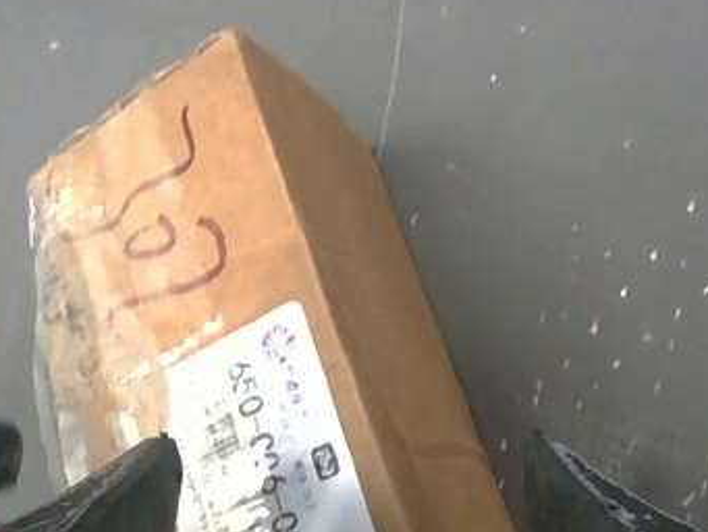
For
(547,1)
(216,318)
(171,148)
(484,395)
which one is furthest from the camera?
(547,1)

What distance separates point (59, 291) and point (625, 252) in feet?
0.477

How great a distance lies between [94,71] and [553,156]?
0.198 meters

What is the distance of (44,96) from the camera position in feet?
1.146

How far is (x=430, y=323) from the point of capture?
0.741 feet

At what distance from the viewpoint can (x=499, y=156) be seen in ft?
0.788

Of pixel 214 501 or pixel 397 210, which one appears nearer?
pixel 214 501

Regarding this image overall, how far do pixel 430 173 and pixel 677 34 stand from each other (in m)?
0.078

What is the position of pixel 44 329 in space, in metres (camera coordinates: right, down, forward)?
(-0.076, 0.016, 0.201)

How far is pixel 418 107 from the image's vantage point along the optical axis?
0.259 meters

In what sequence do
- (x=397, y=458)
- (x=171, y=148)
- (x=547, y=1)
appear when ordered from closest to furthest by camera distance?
(x=397, y=458) < (x=171, y=148) < (x=547, y=1)

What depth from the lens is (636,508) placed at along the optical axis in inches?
4.19

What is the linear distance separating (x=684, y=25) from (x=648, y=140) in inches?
1.32

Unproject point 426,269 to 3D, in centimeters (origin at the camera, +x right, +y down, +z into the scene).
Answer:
(2.1, 0.1, 24.1)

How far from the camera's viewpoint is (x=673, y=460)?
19.3 cm

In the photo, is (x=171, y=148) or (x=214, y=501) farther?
(x=171, y=148)

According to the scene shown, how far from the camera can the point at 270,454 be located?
0.162 metres

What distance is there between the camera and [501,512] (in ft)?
0.643

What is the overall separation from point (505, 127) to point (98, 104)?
17.2 cm

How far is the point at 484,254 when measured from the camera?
23.3 cm

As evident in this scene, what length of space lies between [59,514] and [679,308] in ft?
0.521

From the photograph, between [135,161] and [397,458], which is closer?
[397,458]

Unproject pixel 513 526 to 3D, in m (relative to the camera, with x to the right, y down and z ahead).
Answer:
(0.041, 0.066, 0.201)
